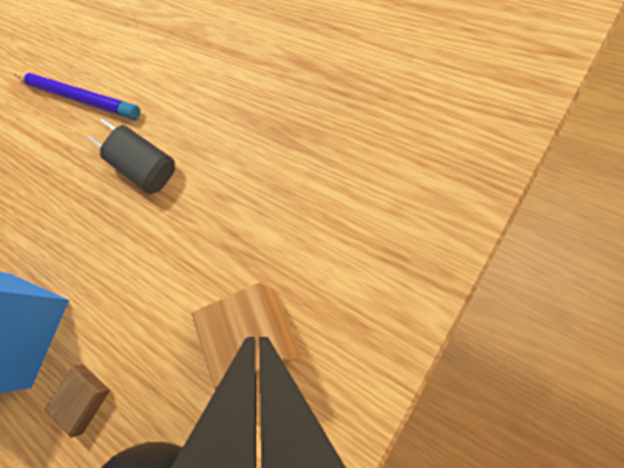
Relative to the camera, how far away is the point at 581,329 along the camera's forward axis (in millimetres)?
739

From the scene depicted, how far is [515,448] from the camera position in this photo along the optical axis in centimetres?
70.7

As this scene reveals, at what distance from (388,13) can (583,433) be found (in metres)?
0.758

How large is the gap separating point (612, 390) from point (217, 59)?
80.3 centimetres

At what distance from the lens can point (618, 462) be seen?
688 millimetres

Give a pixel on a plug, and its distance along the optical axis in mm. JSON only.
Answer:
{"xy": [136, 158], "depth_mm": 195}

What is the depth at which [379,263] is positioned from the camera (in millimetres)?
182

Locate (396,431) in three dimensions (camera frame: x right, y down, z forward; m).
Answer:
(0.032, 0.079, 0.164)

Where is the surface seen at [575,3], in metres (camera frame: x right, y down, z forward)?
(0.120, -0.108, 0.200)

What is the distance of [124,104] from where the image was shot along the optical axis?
216mm

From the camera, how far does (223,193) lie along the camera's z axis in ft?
0.662

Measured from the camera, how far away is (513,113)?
191mm

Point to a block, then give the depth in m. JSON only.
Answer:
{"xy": [241, 322], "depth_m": 0.151}

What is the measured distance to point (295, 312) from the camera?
0.594ft

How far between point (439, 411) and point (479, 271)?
648 millimetres
